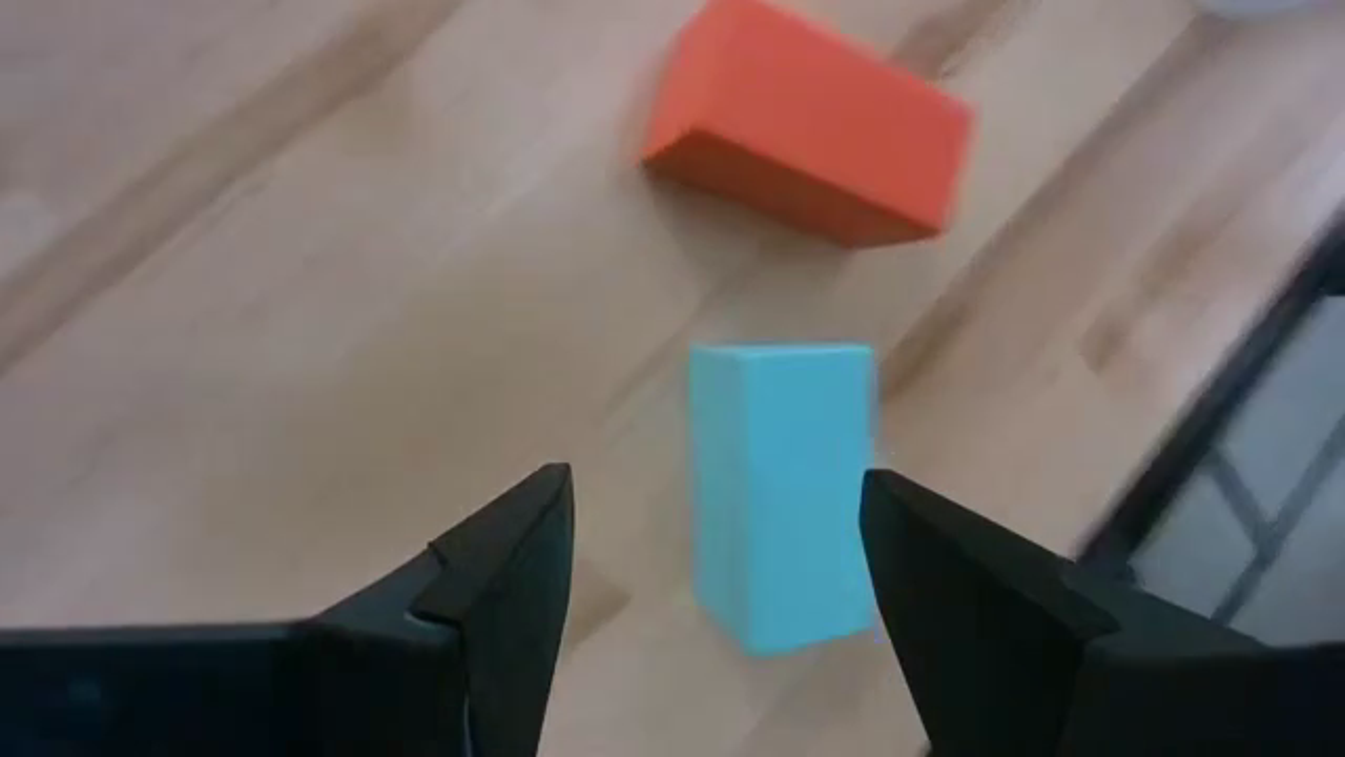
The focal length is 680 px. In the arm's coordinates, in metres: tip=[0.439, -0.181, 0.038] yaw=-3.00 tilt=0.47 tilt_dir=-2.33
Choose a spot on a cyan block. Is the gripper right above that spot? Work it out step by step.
Cyan block: pixel (784, 488)
Spot straight below the gripper: (641, 456)
Error right in the image ≈ 0.020 m
Error up in the image ≈ -0.003 m
Image right, in the arm's axes = (cos(yaw), sin(yaw)) = (cos(-3.00), sin(-3.00)) = (-0.990, -0.141)
Image up, in the arm's axes = (-sin(yaw), cos(yaw)) = (0.141, -0.990)
Move = error right × image right + error up × image up = 0.020 × (-0.990, -0.141) + (-0.003) × (0.141, -0.990) = (-0.020, 0.000) m
Target = tip + move = (0.439, -0.181) + (-0.020, 0.000) = (0.419, -0.181) m
Distance to move = √((-0.020)² + 0.000²) = 0.02000 m
Lined up (within 0.02 m)? 0.02000 ≥ 0.02, so no
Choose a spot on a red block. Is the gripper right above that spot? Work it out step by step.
Red block: pixel (808, 118)
Spot straight below the gripper: (641, 456)
Error right in the image ≈ 0.024 m
Error up in the image ≈ 0.068 m
Image right, in the arm's axes = (cos(yaw), sin(yaw)) = (cos(-3.00), sin(-3.00)) = (-0.990, -0.141)
Image up, in the arm's axes = (-sin(yaw), cos(yaw)) = (0.141, -0.990)
Move = error right × image right + error up × image up = 0.024 × (-0.990, -0.141) + 0.068 × (0.141, -0.990) = (-0.014, -0.071) m
Target = tip + move = (0.439, -0.181) + (-0.014, -0.071) = (0.425, -0.252) m
Distance to move = √((-0.014)² + (-0.071)²) = 0.072 m
Lined up (within 0.02 m)? 0.072 ≥ 0.02, so no
